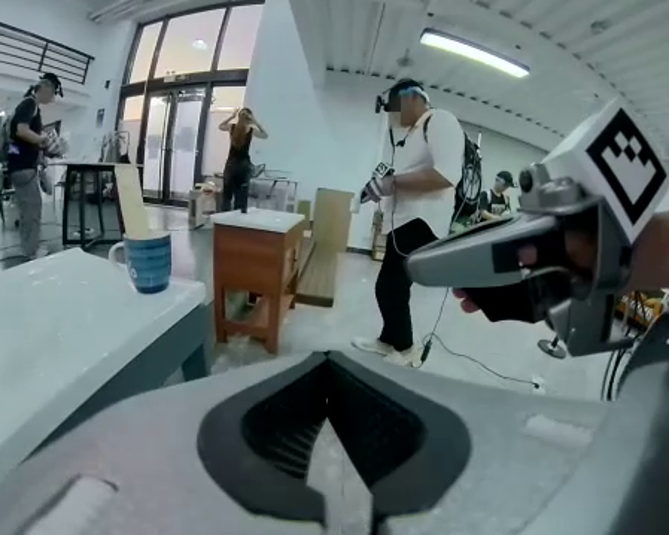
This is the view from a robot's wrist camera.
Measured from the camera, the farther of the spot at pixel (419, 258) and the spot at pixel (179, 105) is the spot at pixel (179, 105).
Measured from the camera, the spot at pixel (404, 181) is 96.5 centimetres away.
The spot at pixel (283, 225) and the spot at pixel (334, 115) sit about 283.2 centimetres from each other.
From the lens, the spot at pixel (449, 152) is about 86.0 centimetres away.
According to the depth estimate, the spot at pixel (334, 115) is 300.4 centimetres from the camera.
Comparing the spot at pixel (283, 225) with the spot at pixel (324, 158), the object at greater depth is the spot at pixel (324, 158).
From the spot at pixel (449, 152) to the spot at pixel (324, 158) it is 271.8 centimetres.
